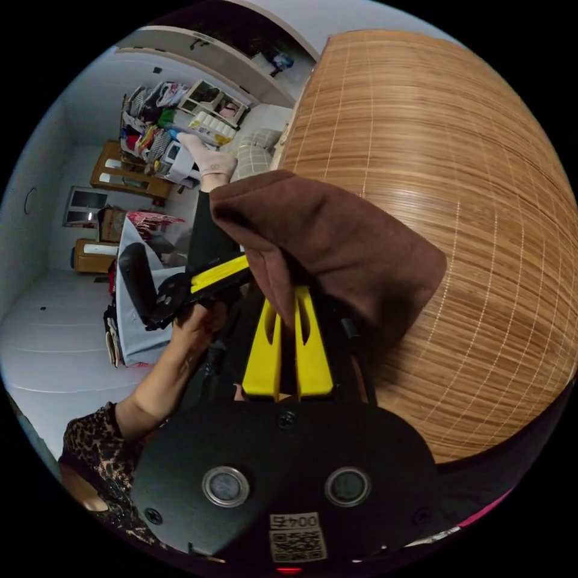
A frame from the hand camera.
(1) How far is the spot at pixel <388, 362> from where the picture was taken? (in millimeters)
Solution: around 207mm
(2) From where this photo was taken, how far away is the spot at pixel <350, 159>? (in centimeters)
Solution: around 24.2cm
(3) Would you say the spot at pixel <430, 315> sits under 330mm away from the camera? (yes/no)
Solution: yes
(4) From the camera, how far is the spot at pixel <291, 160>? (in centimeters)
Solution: around 31.4cm
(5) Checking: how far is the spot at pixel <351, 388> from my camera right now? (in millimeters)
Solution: around 60mm
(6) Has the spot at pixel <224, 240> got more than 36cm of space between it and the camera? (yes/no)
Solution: yes
